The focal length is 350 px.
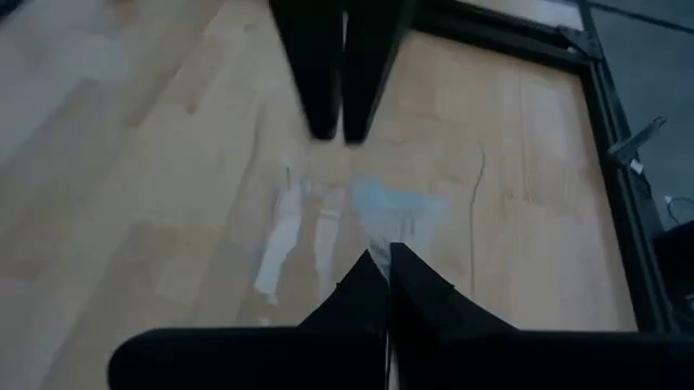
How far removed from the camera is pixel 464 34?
49.9 centimetres

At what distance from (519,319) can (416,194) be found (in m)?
0.15

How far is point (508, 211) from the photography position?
37.2cm

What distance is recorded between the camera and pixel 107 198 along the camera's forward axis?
0.31m

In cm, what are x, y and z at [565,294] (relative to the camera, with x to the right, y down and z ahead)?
(20.5, 9.4, 33.5)

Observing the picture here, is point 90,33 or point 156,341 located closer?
point 156,341

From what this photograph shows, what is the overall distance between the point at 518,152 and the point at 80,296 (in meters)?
0.45

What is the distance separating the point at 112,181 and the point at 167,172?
4.7 cm

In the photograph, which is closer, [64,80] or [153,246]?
[153,246]

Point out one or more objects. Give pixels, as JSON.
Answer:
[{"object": "clear wrap", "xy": [374, 234]}]

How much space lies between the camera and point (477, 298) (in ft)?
1.05

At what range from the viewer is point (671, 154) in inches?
67.53

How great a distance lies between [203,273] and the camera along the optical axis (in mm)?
290

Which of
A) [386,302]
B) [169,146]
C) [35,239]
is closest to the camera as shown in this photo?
[386,302]

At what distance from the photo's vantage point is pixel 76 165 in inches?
12.56

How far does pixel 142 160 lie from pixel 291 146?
0.14m

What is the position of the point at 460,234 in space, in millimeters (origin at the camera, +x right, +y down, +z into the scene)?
(108, 38, 349)

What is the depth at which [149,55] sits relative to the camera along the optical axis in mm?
399
